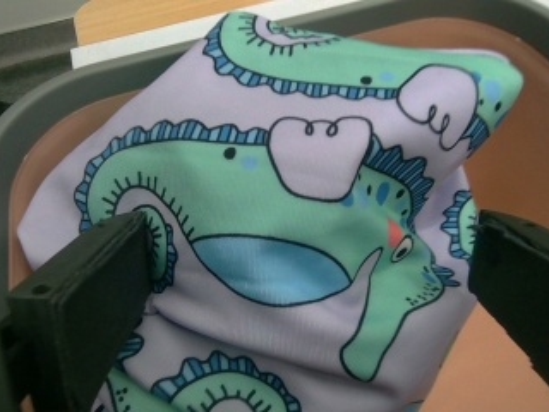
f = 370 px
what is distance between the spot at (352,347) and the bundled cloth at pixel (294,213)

approximately 33 mm

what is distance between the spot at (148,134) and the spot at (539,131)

approximately 146 mm

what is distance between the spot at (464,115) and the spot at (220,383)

approximately 91 mm

